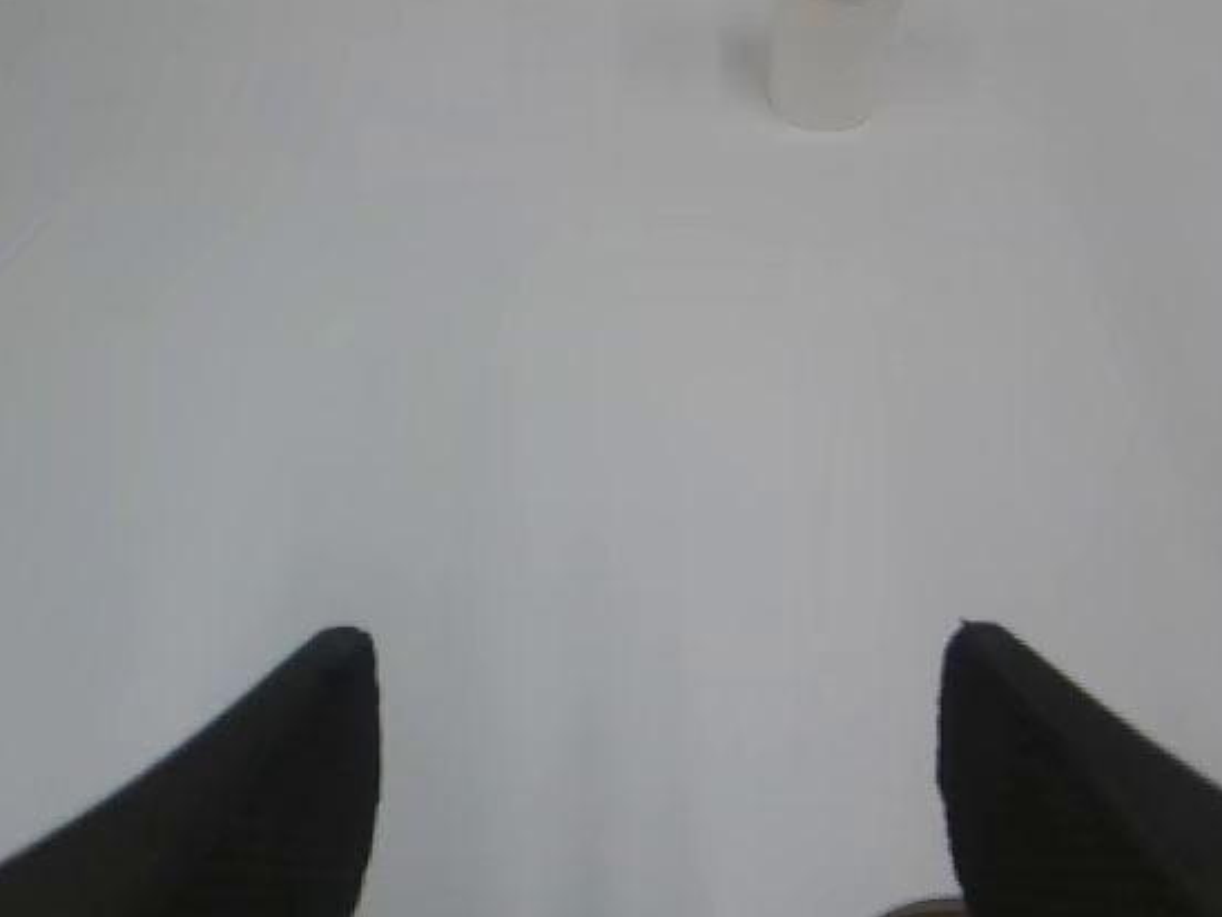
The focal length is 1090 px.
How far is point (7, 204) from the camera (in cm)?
50.8
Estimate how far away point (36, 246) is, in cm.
49.1
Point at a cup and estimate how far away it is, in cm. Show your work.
Location: (837, 21)
Edge pixels: (770, 23), (895, 26)
Apparent size = sqrt((895 - 770)^2 + (26 - 23)^2) = 125 px
Actual size ≈ 5.7 cm
Distance from the camera = focal length * actual size / apparent size = 1090 * 5.7 / 125 = 49.7 cm
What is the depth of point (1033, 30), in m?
0.60
